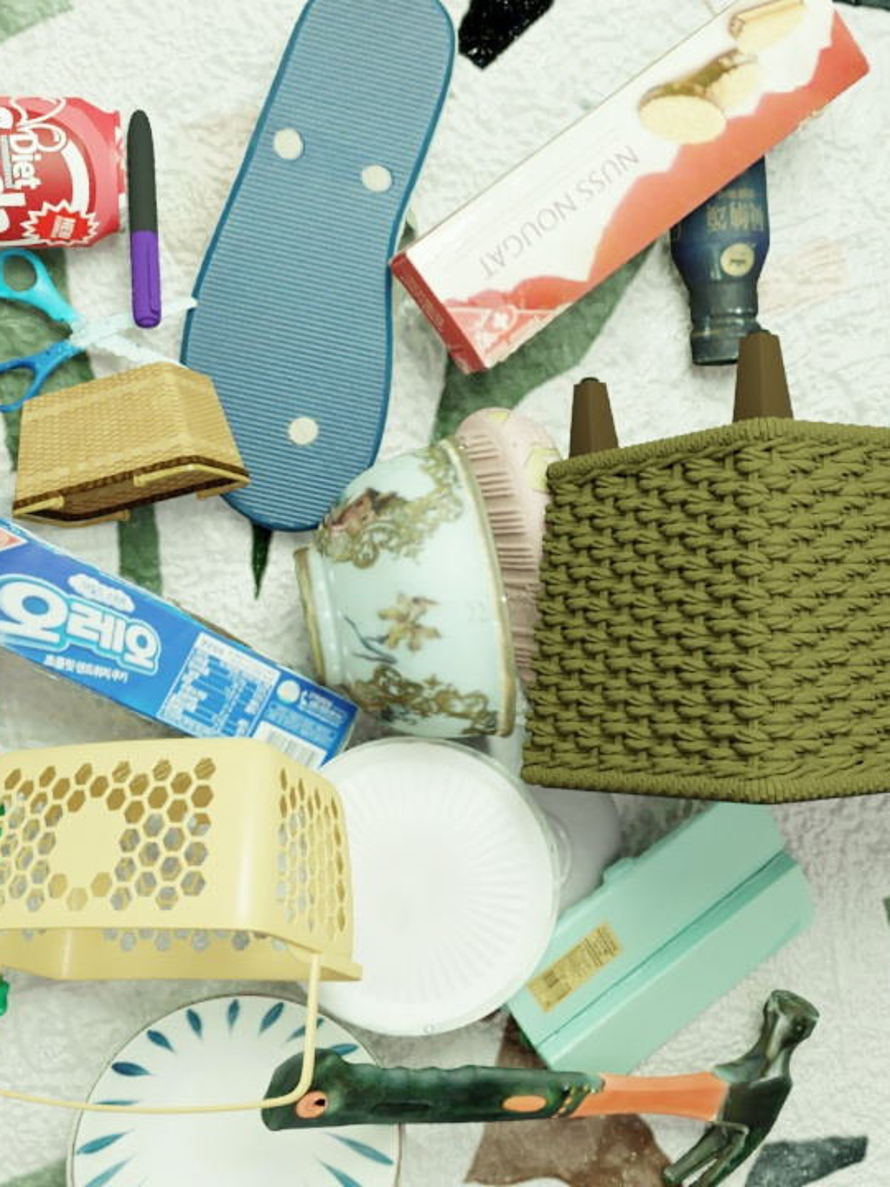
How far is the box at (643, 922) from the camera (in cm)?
85.6
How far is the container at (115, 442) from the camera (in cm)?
77.8
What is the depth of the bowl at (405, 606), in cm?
78.3
